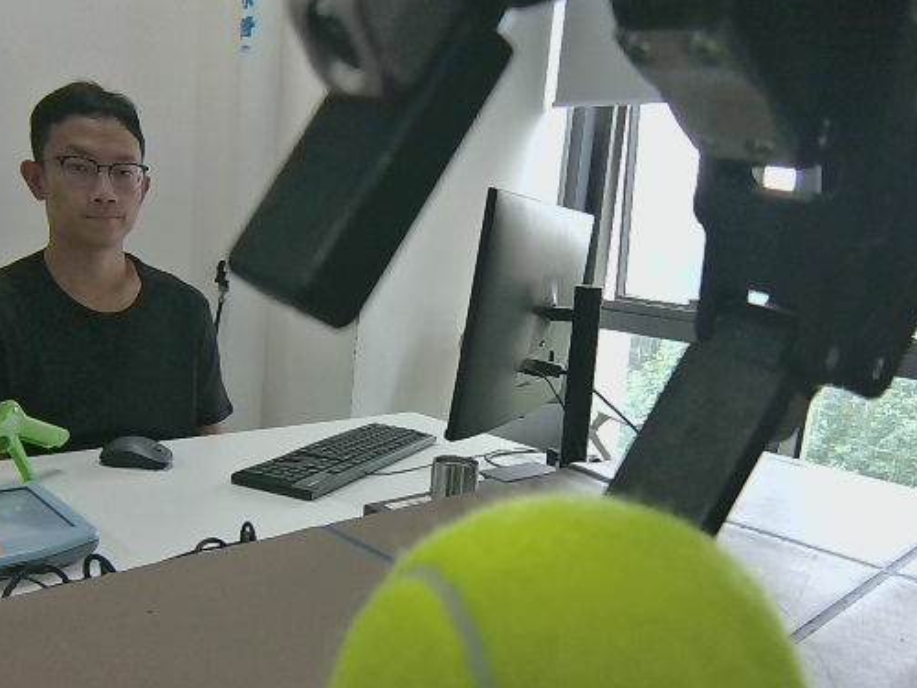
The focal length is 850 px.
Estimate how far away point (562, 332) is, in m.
1.410
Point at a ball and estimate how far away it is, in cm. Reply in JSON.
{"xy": [565, 666], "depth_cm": 15.0}
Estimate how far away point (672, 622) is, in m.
0.155
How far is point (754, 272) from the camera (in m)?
0.261
